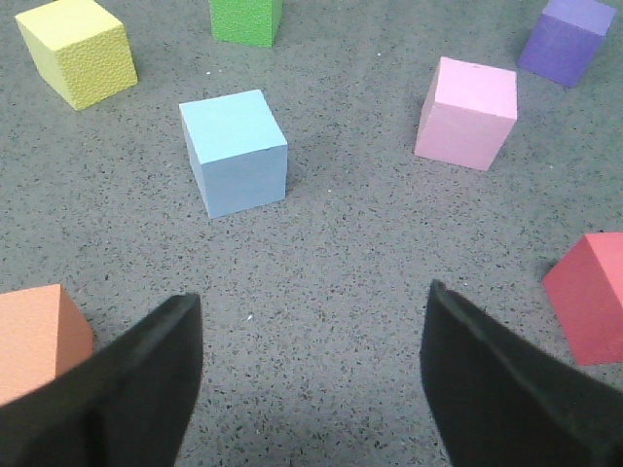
the spot at <307, 82> behind the spot at <442, 227> (depth) (inches) = 4
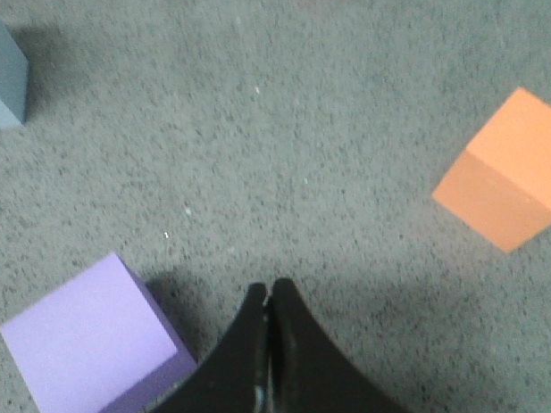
the spot at <455, 242> behind the spot at <34, 406> (depth) (inches) = 2
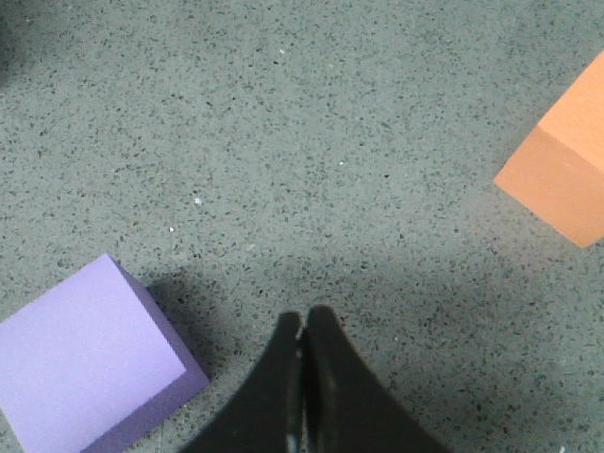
the spot at <526, 17> behind the spot at <322, 239> (depth) (inches) = 2
